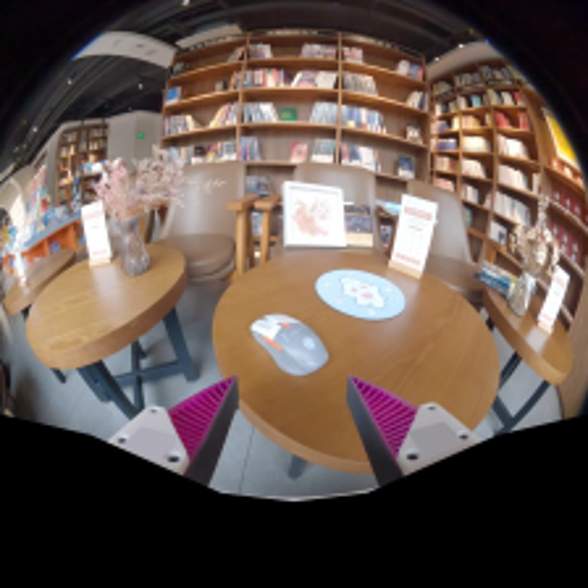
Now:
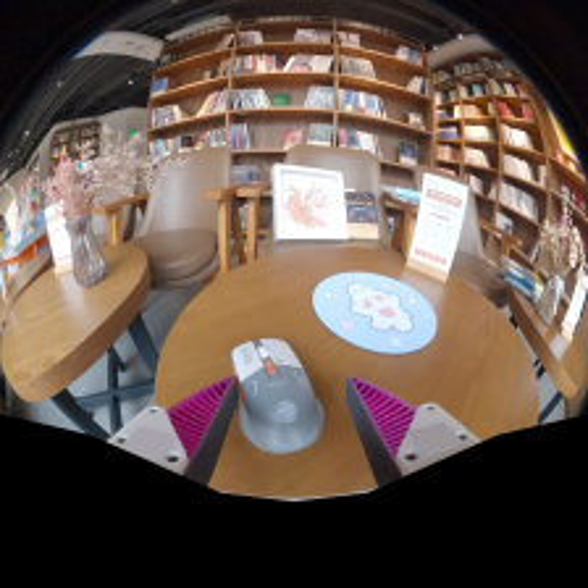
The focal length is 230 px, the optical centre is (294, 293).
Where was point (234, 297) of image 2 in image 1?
[261, 284]
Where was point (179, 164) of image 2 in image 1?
[199, 175]
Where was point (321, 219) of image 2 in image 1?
[323, 228]
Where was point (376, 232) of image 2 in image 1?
[371, 240]
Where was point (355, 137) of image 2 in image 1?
[356, 151]
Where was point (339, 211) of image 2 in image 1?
[339, 222]
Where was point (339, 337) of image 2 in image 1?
[333, 308]
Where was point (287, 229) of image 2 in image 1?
[295, 237]
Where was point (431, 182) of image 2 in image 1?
[408, 201]
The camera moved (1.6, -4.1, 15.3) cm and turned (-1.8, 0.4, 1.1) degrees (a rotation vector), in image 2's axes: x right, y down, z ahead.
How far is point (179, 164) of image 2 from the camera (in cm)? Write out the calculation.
Match in image 1: (199, 175)
Lens distortion: too large to triangulate
Estimated depth ~ 90.2 cm
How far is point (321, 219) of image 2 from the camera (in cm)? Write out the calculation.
Match in image 1: (323, 228)
Lens distortion: small
With the camera's turn undone = (323, 228) rotated by (1.8, -0.4, -1.1) degrees = (320, 220)
Disparity in x = 320 - 321 = -1 px, too small to triangulate
Estimated depth ~ 83.1 cm
